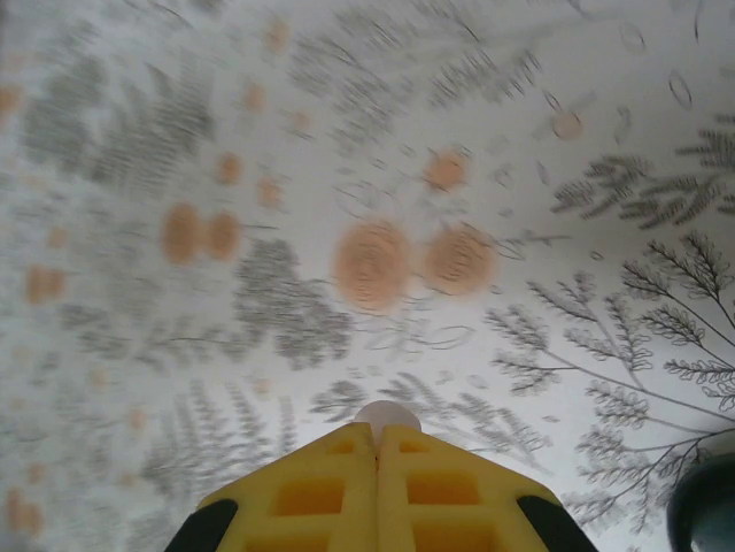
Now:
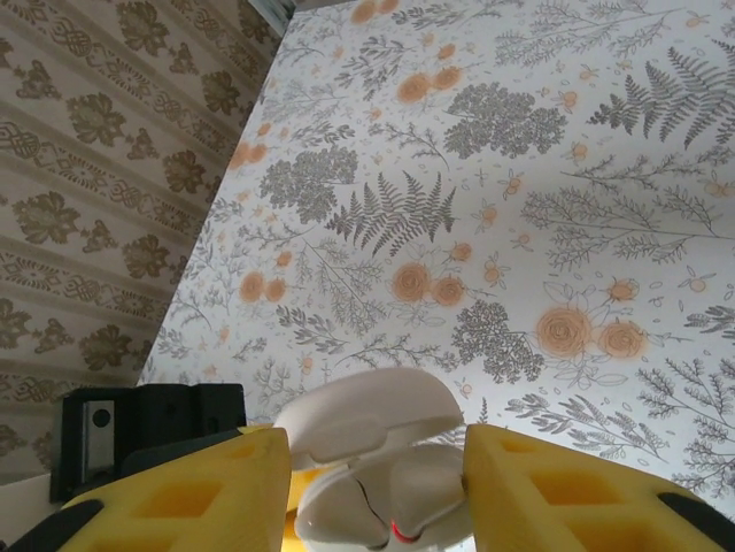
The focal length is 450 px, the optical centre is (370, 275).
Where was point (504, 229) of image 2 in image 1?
[273, 114]
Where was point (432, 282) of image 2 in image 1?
[202, 227]
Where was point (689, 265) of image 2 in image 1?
[548, 90]
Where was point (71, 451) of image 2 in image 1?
moved
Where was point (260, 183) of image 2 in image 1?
[18, 139]
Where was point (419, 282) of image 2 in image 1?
[188, 231]
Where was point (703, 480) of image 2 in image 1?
[614, 501]
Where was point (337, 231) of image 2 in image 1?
[98, 182]
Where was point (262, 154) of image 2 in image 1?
[15, 99]
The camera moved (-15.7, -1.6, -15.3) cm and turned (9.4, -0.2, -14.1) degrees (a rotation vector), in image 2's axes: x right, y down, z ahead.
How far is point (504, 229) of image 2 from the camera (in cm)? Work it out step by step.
Match in image 1: (273, 114)
Lens distortion: small
With the camera's turn undone = (273, 114) rotated by (-9.4, 0.2, 14.1) degrees = (310, 175)
Disparity in x = 310 − 504 = -194 px
Pixels from centre = 310 − 370 = -60 px
Depth = (focal length × move right − pixels from centre × move ahead) / disparity = (450 × (-15.7) − (-60) × (-15.3)) / (-194) = (-7065 − 918) / (-194) = -7983 / (-194) = 41.1 cm
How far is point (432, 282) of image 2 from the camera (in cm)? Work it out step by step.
Match in image 1: (202, 227)
Lens distortion: small
With the camera's turn undone = (202, 227) rotated by (-9.4, 0.2, 14.1) degrees = (213, 262)
Disparity in x = 213 − 432 = -219 px
Pixels from centre = 213 − 370 = -157 px
Depth = (focal length × move right − pixels from centre × move ahead) / disparity = (450 × (-15.7) − (-157) × (-15.3)) / (-219) = (-7065 − 2402.1) / (-219) = -9467.1 / (-219) = 43.2 cm
